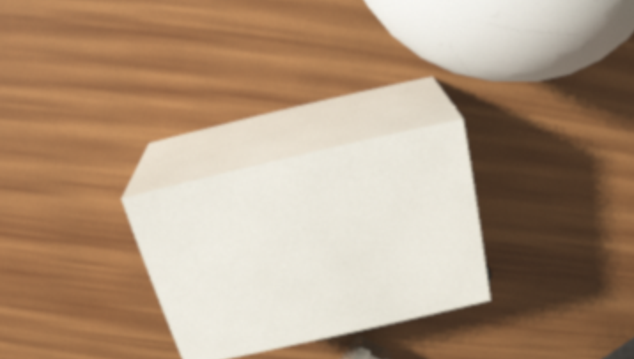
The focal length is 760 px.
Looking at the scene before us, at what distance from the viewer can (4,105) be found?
0.638 ft

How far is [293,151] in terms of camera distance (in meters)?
0.167

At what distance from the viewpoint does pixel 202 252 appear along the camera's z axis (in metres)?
0.171

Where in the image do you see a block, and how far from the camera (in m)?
[310, 221], 0.170 m

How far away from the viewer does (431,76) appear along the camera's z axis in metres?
0.197

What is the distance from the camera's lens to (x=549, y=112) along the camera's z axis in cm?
20.1
